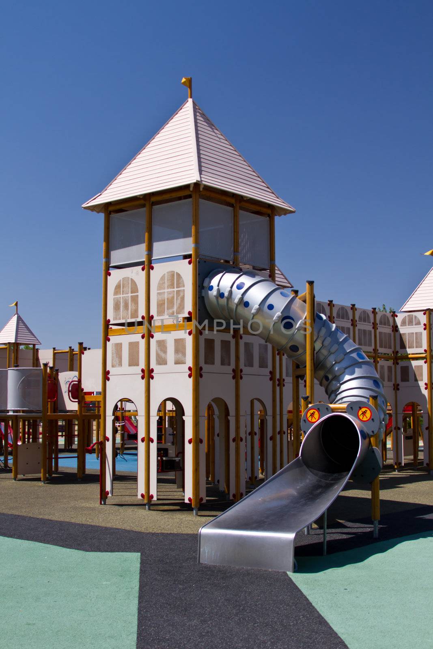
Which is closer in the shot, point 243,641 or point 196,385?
point 243,641

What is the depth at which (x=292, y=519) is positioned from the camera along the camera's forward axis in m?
9.04

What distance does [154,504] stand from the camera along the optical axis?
1427cm

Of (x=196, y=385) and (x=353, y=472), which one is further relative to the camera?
(x=196, y=385)

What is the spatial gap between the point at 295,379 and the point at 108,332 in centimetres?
444

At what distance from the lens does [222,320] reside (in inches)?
536

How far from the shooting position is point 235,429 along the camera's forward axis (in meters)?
13.9

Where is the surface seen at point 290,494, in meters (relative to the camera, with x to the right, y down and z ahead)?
(1.14, 2.62, 10.24)

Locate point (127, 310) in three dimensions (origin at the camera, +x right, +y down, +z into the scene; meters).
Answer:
(-1.93, -0.30, 14.49)

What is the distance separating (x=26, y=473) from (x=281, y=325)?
10559 millimetres

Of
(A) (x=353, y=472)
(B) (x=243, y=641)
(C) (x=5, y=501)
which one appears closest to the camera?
(B) (x=243, y=641)

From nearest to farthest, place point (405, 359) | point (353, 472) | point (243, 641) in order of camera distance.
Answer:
1. point (243, 641)
2. point (353, 472)
3. point (405, 359)

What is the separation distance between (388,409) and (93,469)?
1013 centimetres

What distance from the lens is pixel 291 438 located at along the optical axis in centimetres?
2242

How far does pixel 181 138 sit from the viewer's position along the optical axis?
14.8m

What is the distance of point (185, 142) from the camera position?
1465 centimetres

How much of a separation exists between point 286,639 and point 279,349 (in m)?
7.05

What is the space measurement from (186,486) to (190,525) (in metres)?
1.47

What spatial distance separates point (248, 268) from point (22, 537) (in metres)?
8.03

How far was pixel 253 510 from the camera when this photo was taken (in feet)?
31.6

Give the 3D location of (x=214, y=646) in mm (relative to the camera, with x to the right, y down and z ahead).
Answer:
(-18, 2805, 5793)

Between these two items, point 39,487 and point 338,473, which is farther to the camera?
point 39,487

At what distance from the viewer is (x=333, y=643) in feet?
19.2
